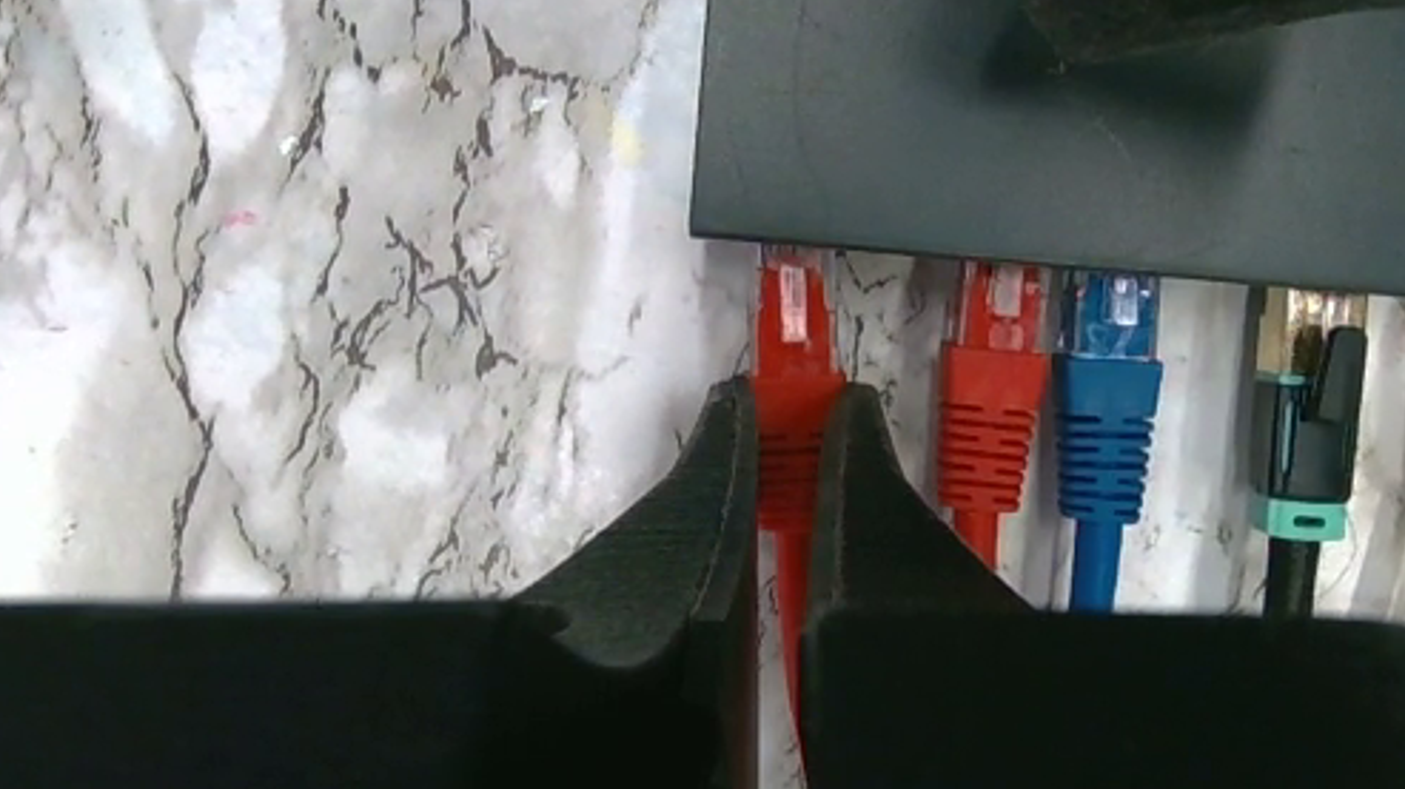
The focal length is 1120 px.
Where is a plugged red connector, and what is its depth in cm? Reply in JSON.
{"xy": [996, 368], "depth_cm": 14.9}
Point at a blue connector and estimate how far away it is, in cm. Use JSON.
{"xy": [1110, 371], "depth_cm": 14.8}
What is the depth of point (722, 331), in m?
0.161
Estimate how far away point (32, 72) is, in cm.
15.4
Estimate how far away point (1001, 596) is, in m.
0.081
